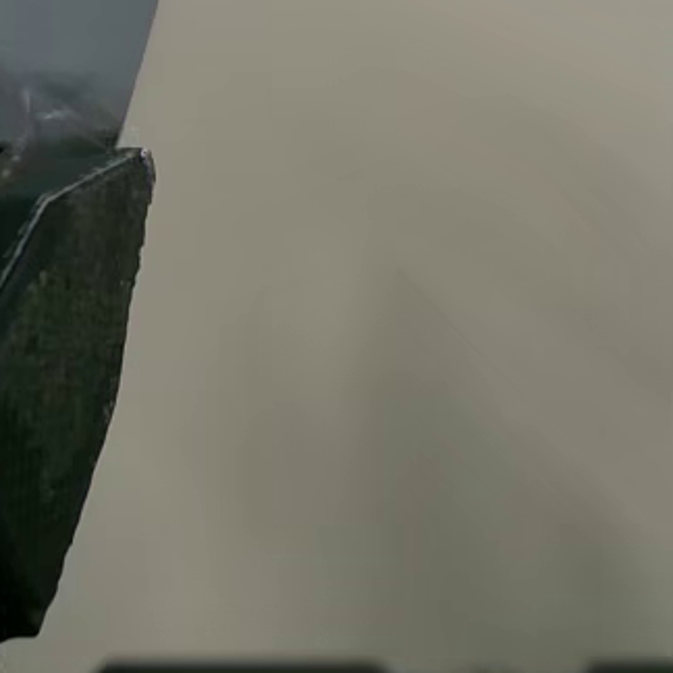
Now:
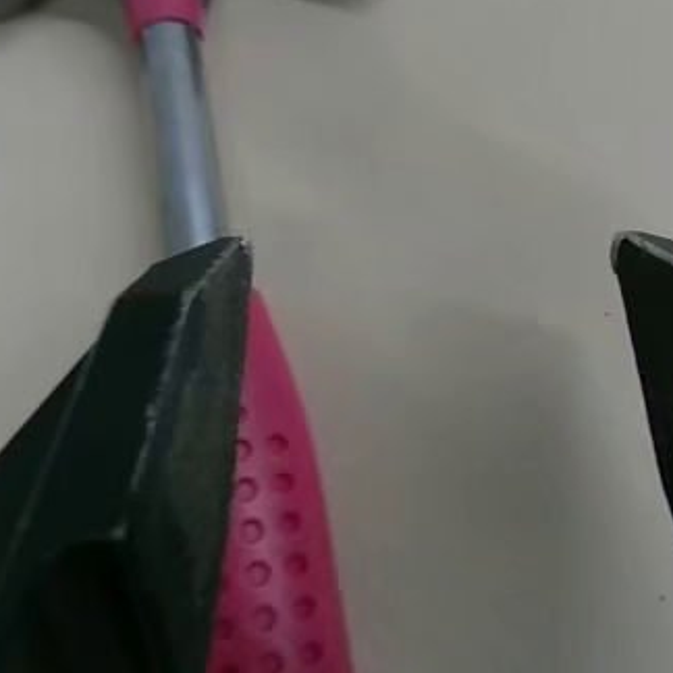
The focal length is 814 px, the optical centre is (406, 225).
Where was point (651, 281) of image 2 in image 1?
on the gripper
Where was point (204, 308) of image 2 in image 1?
on the gripper
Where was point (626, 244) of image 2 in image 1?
on the gripper
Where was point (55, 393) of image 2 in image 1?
on the gripper
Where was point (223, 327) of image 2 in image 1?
on the gripper
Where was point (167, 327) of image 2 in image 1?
on the gripper
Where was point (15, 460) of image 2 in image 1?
on the gripper
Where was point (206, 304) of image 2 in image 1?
on the gripper
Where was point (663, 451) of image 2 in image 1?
on the gripper
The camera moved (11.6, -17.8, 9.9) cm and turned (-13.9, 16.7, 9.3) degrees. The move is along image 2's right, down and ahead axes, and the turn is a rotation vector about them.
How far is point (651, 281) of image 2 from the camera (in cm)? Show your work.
Match in image 1: it moves with the camera, so can't triangulate
Depth ≈ 8.9 cm
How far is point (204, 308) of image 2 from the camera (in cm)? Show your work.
Match in image 1: it moves with the camera, so can't triangulate
Depth ≈ 7.7 cm
